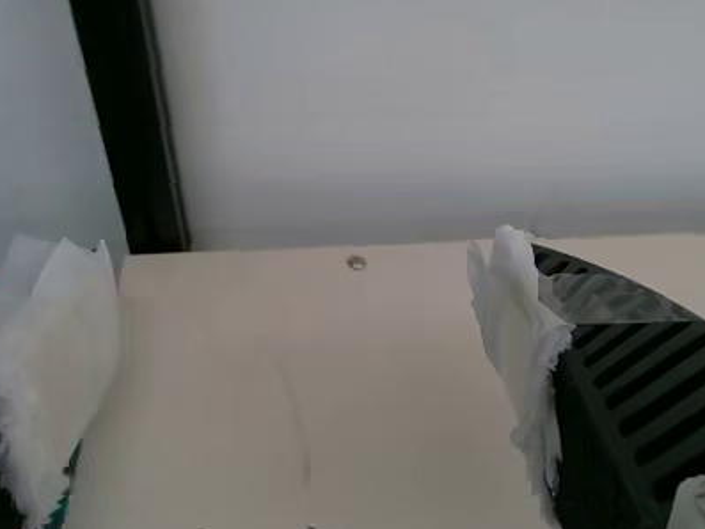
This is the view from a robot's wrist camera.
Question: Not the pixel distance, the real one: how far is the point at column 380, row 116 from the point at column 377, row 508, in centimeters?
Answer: Roughly 27.0 cm

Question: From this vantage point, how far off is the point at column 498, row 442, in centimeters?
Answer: Roughly 39.8 cm

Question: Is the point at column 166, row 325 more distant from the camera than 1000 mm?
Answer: No

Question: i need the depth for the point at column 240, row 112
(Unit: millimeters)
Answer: Roughly 490 mm

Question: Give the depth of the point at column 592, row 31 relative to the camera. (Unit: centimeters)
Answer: Roughly 46.6 cm

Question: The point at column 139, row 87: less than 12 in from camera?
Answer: No

